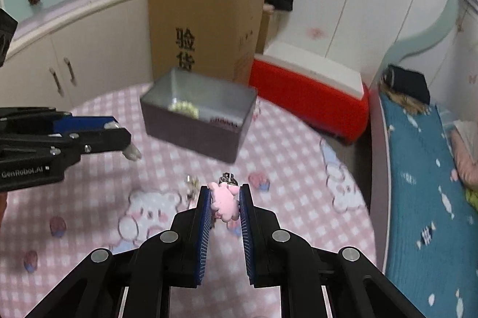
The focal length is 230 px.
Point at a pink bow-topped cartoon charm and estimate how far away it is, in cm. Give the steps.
Pixel: (226, 194)
Endpoints: (224, 182), (224, 222)
Apparent size = 222 - 182 = 40 px
True size: about 2.4 cm
Distance = focal length * true size / apparent size = 230 * 2.4 / 40 = 13.8 cm
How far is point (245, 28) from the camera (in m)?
0.888
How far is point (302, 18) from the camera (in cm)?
127.8
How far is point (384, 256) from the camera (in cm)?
50.6
